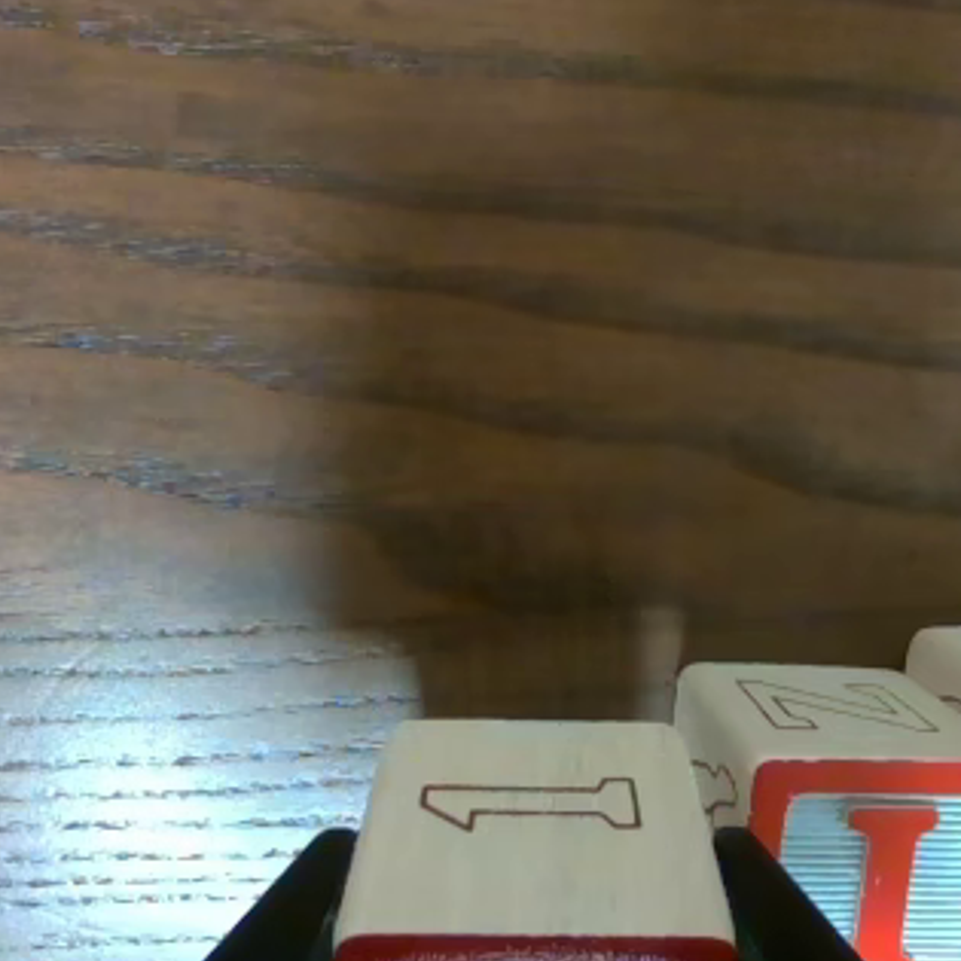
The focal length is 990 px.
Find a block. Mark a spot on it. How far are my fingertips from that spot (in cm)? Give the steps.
Where the fingertips would meet: pixel (516, 883), depth: about 9.5 cm
Block: pixel (535, 938), depth: about 7.1 cm
Forward = object depth - fingertip depth = 7.1 - 9.5 = -2.4 cm
Right of the fingertips: about 0.2 cm
Down from the fingertips: about -0.5 cm
Straight-line distance = sqrt(forward^2 + right^2 + down^2) = sqrt((-2.4)^2 + 0.2^2 + (-0.5)^2) = 2.5 cm
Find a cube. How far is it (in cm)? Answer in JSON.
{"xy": [874, 788], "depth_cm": 9.7}
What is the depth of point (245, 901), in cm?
12.5
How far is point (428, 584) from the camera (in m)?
0.120
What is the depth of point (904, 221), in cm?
11.8
